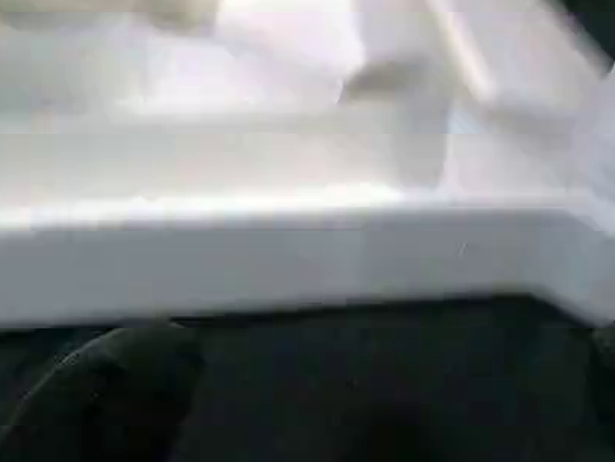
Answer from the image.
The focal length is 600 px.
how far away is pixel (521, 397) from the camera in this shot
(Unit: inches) Around 5.8 in.
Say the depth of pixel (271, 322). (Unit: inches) I'd estimate 6.8 in.
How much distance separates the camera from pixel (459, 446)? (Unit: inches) Around 5.5 in.
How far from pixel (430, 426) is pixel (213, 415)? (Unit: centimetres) Roughly 5.5 cm.
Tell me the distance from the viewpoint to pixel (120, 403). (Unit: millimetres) Around 70 mm.
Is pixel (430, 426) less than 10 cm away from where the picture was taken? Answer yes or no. no
